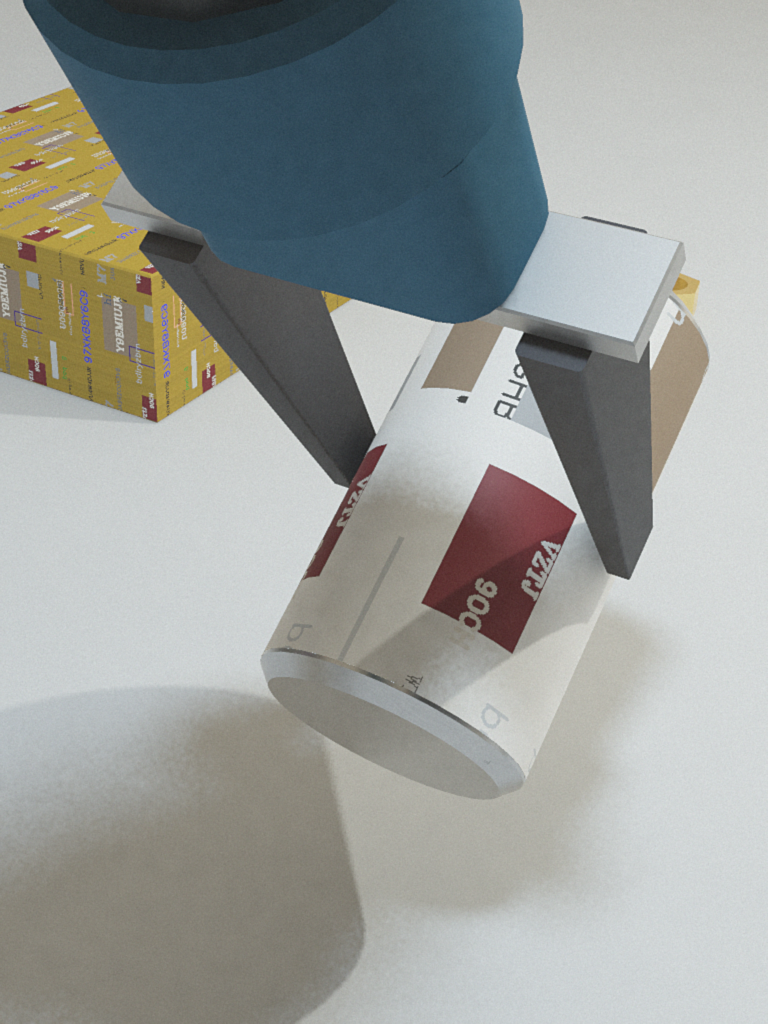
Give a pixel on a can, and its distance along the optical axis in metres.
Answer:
(460, 568), 0.348 metres

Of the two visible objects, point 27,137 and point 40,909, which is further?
point 27,137

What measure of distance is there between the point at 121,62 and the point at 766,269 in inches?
22.90

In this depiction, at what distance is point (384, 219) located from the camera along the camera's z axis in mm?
252

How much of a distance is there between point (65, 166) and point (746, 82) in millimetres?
515

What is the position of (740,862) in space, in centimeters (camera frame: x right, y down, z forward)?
(9.1, 8.9, 41.3)

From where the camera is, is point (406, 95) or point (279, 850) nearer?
point (406, 95)

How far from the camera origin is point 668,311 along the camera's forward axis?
37.7 cm

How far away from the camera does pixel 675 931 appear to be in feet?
1.284

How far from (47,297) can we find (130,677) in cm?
19.2

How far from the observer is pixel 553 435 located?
0.303 m

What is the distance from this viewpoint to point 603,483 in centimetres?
31.5

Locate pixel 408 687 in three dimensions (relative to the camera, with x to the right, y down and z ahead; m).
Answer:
(0.005, 0.037, 0.338)

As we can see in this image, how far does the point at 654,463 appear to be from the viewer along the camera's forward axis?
37.8cm

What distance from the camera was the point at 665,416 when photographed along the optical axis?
37.8 centimetres

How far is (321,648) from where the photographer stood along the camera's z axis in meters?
0.346

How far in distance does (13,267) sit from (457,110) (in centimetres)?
40.6

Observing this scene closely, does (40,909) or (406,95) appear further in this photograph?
(40,909)
